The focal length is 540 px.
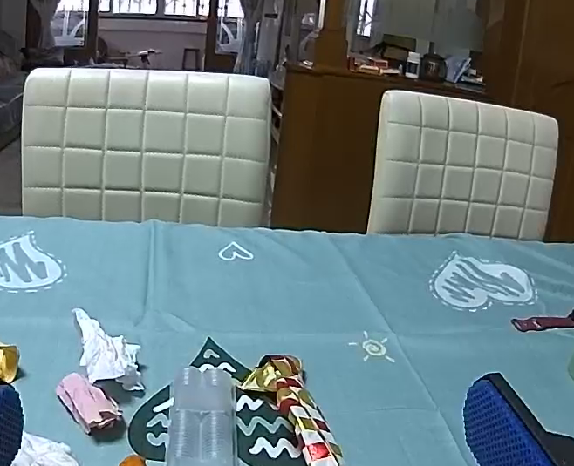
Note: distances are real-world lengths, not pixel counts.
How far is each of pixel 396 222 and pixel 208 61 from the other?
4.849 meters

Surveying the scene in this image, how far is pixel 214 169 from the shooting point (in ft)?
2.702

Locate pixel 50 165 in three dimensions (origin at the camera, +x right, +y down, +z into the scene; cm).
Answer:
(-36.6, -10.7, 77.5)

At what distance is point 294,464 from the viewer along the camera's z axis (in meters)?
0.360

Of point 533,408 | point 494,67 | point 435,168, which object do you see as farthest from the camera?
point 494,67

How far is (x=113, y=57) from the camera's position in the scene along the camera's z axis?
5151 millimetres

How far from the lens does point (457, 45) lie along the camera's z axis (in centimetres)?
240.3

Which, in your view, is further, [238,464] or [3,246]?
[3,246]

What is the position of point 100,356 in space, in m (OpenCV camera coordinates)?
(-0.144, 0.097, 0.393)

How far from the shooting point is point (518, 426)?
0.307ft

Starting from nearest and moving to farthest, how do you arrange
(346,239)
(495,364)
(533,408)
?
(533,408) → (495,364) → (346,239)

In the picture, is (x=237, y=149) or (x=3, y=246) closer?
(x=3, y=246)

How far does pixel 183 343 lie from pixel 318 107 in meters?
1.695

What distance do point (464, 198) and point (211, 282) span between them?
557 mm

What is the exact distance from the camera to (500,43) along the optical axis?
2122 mm

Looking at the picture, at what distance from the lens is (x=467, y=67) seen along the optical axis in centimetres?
218.5

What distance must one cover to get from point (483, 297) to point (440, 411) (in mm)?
245

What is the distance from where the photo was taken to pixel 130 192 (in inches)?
32.08

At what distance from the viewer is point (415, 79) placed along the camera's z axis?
2131 millimetres

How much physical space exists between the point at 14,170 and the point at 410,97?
2959 mm

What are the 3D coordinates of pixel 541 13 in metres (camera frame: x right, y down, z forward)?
(1.034, -0.874, 1.861)

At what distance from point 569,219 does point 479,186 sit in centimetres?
104.3

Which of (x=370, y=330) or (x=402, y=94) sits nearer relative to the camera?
(x=370, y=330)
